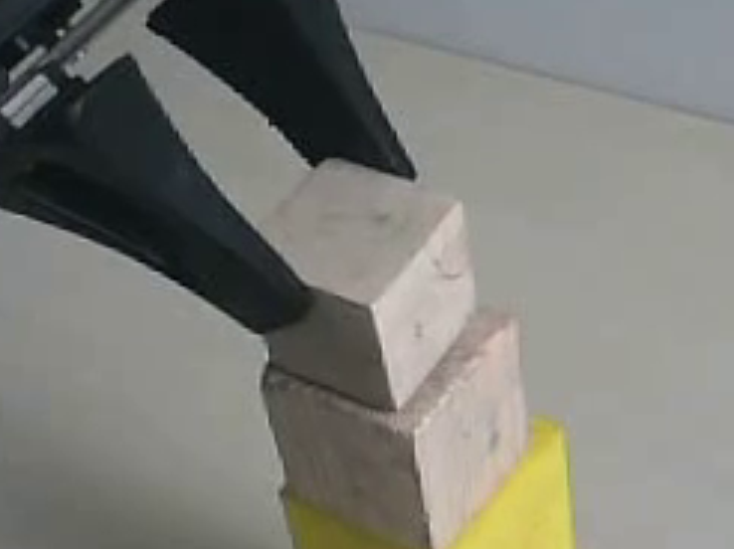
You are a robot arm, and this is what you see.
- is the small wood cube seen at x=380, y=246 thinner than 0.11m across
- yep
